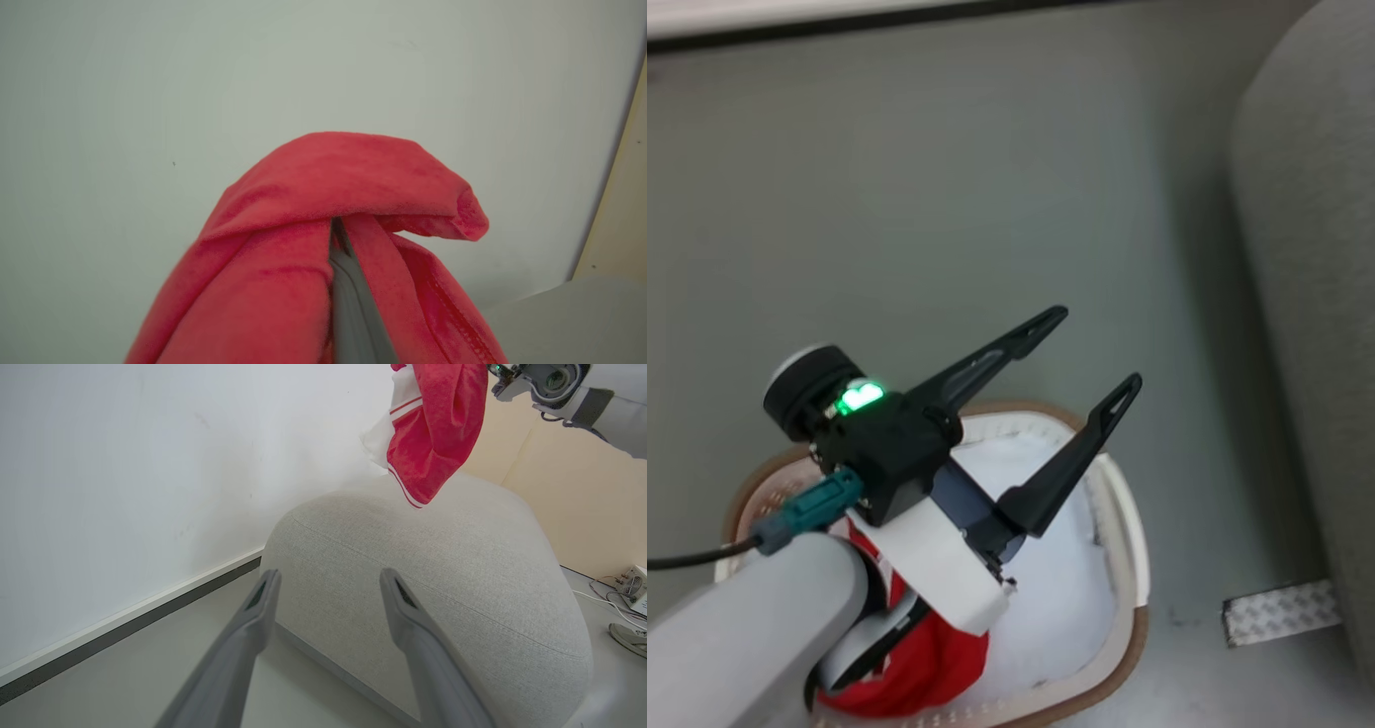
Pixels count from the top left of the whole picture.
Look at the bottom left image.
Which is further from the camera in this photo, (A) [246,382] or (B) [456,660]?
(A) [246,382]

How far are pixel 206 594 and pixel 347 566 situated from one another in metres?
0.467

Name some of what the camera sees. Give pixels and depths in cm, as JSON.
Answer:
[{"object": "seat", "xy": [429, 566], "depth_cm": 37.2}, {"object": "dark baseboard", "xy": [126, 627], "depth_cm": 51.0}]

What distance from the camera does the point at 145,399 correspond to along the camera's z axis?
0.371 meters

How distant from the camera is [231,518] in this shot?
2.096 feet

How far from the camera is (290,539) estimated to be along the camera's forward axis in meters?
0.442

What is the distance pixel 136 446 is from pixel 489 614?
596mm

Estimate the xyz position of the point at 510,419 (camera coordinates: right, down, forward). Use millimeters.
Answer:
(890, -659, 1130)

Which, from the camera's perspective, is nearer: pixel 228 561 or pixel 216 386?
pixel 216 386

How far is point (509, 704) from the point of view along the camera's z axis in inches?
12.43

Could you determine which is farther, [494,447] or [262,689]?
[494,447]

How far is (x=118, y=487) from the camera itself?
15.54 inches

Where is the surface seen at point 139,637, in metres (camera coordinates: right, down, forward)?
(-0.407, 0.177, 0.528)

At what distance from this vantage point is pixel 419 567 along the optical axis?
373 mm

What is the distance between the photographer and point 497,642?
31.7 centimetres

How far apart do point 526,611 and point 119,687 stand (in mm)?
686

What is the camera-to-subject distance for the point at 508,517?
22.05 inches

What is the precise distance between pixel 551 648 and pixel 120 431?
68.6 cm
